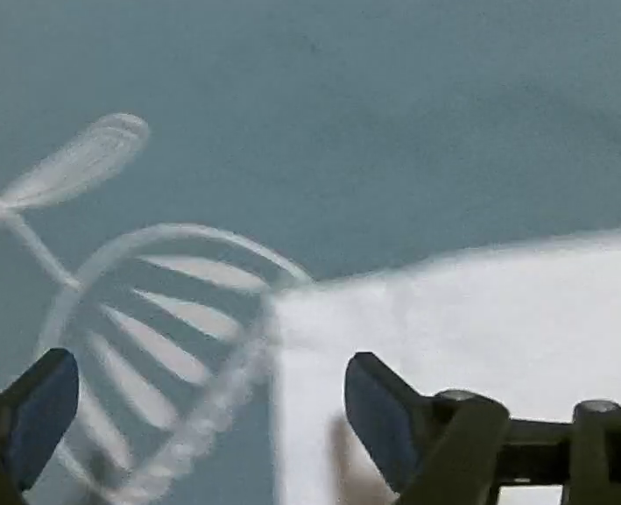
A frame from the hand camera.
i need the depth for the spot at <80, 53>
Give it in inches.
11.5
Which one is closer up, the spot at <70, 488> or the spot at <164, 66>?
spot at <70, 488>
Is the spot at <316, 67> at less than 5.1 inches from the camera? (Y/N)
N
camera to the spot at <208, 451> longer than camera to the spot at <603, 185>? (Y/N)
N
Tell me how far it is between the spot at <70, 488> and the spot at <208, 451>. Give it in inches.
1.8
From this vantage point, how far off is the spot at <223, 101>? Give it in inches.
10.4
